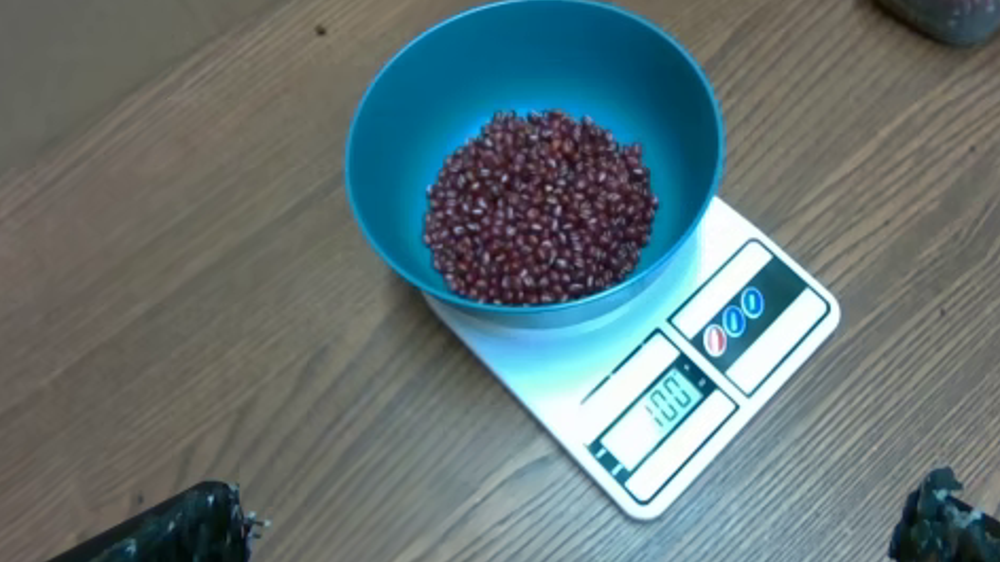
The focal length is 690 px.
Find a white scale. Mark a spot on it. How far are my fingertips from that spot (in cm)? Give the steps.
Where the fingertips would meet: at (574, 523), depth: about 9.5 cm
White scale: at (643, 382), depth: about 33.6 cm
Ahead = object depth - fingertip depth = 33.6 - 9.5 = 24.1 cm
Right of the fingertips: about 3.1 cm
Down from the fingertips: about 1.6 cm
Distance = sqrt(ahead^2 + right^2 + down^2) = sqrt(24.1^2 + 3.1^2 + 1.6^2) = 24.4 cm
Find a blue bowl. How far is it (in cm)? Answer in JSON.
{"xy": [532, 54], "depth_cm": 36.0}
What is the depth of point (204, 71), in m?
0.470
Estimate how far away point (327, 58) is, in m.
0.468
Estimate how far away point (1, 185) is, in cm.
43.9
